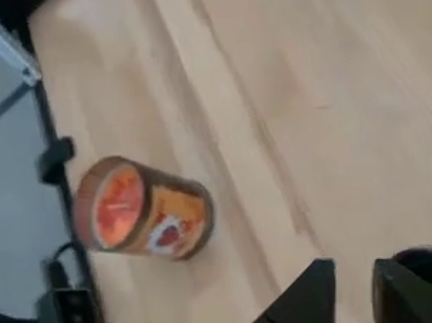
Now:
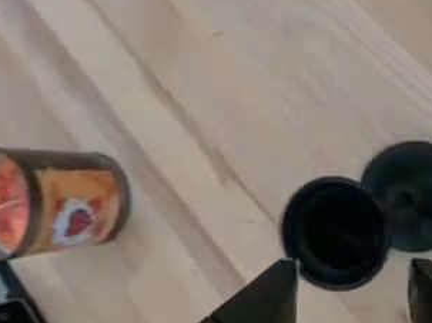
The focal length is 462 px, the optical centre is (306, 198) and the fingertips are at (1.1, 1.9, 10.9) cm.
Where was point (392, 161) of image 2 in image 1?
out of view
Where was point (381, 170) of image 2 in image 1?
out of view
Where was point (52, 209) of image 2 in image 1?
[154, 220]
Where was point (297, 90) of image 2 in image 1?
[385, 171]
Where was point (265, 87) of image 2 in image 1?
[357, 162]
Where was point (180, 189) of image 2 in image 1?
[258, 230]
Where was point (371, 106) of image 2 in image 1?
out of view
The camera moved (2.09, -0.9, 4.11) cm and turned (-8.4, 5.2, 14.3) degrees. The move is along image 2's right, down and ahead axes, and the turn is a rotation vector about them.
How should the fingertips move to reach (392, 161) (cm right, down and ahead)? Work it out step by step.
Same point in image 1: out of view, so can't triangulate
Estimated depth ≈ 28.7 cm
Right of the camera = (x - centre x) × depth / focal length = (392 - 306) × 28.7 / 462 = 5.3 cm
Down from the camera = (y - centre y) × depth / focal length = (161 - 198) × 28.7 / 462 = -2.3 cm
Offset = (right, down, depth) - fingertips = (5.3, -2.3, 28.7) - (1.1, 1.9, 10.9) = (4.2, -4.2, 17.8) cm
Between the fingers? no
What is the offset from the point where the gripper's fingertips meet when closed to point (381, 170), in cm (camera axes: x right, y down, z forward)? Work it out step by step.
Same point in image 1: out of view, so can't triangulate
Estimated depth ≈ 28.9 cm
Right of the camera = (x - centre x) × depth / focal length = (381 - 306) × 28.9 / 462 = 4.7 cm
Down from the camera = (y - centre y) × depth / focal length = (170 - 198) × 28.9 / 462 = -1.8 cm
Offset = (right, down, depth) - fingertips = (4.7, -1.8, 28.9) - (1.1, 1.9, 10.9) = (3.6, -3.7, 18.0) cm
Between the fingers? no
